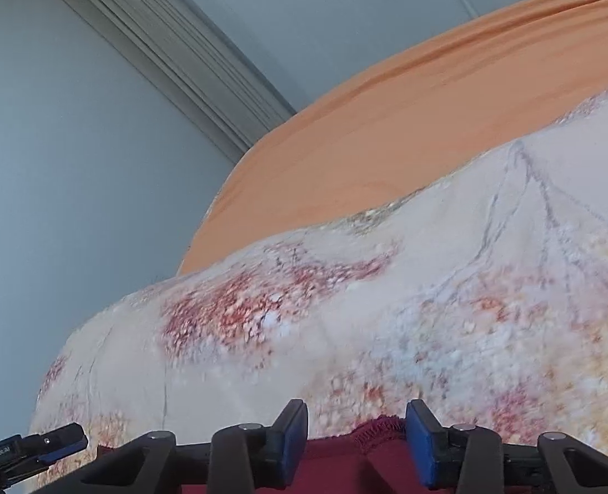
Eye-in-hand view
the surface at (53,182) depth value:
64.3 inches
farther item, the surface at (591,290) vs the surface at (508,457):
the surface at (591,290)
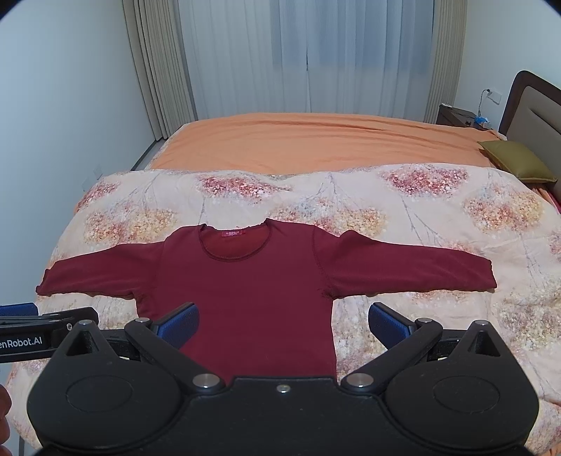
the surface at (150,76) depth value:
78.1 inches
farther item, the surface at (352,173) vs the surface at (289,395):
the surface at (352,173)
